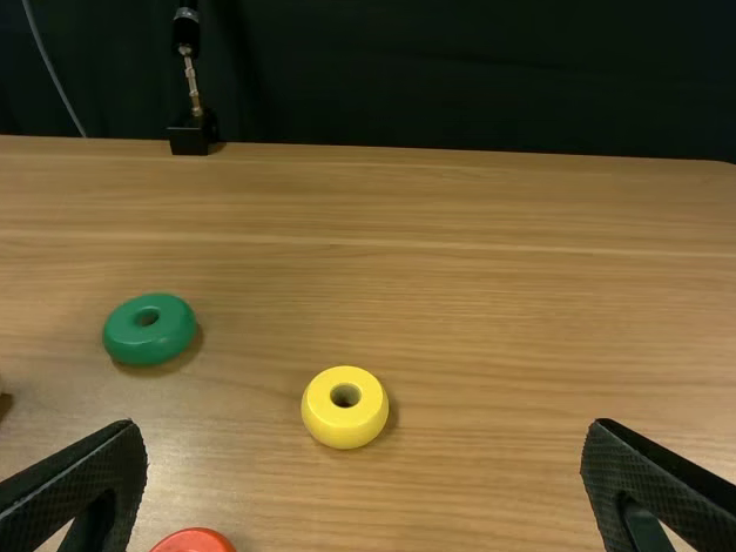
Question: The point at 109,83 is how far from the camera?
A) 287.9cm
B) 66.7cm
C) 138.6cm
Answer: B) 66.7cm

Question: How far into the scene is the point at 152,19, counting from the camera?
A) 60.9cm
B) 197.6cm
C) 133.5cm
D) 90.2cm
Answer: A) 60.9cm

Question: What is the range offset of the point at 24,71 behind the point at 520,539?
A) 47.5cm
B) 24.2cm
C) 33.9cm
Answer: A) 47.5cm

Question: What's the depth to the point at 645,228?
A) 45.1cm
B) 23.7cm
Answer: A) 45.1cm

